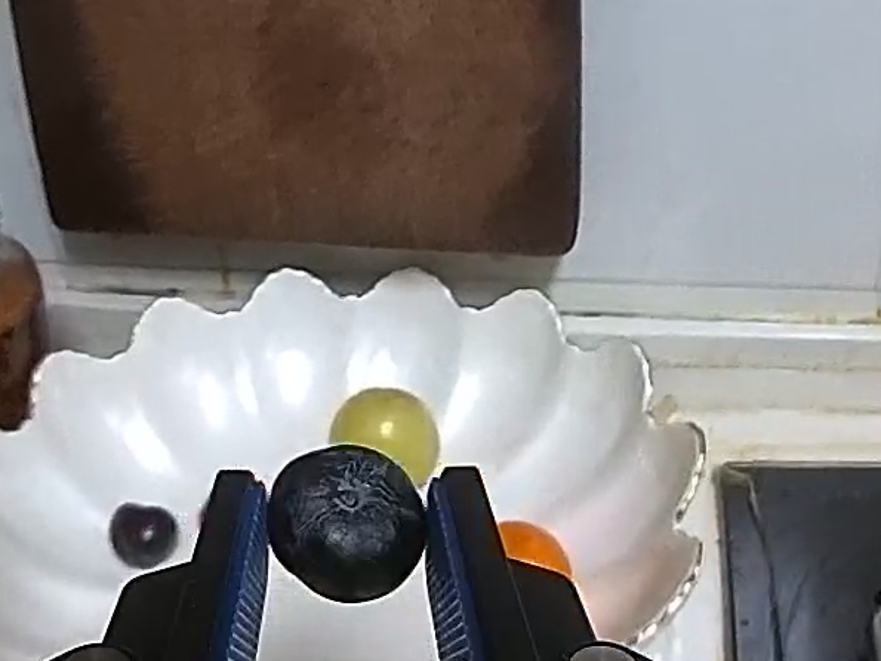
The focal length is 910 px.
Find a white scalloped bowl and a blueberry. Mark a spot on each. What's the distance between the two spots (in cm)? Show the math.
White scalloped bowl: at (557, 423), depth ≈ 38.6 cm
Blueberry: at (344, 510), depth ≈ 11.5 cm
Offset across the image ≈ 10.2 cm
Depth offset = 38.6 - 11.5 = 27.1 cm
Straight-line distance = √(offset across the image² + depth offset²) = √(10.2² + 27.1²) = 29.0 cm
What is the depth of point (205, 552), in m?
0.100
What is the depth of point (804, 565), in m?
0.322
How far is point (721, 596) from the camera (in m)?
0.321
